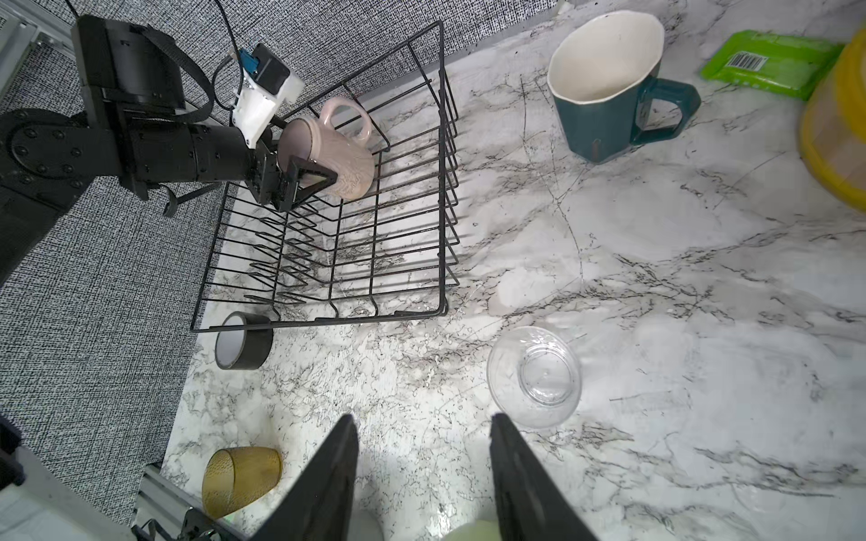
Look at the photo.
Operator: Which way, right or left in the image, would the green packet at pixel (x=774, y=62) be shoved if the dark teal mug at pixel (x=587, y=80) were pushed straight into it?
Robot: Right
Operator: If this image were mirrored left-to-right, would the green packet at pixel (x=774, y=62) then be to the right or left of the dark teal mug at pixel (x=587, y=80)?
Robot: Left
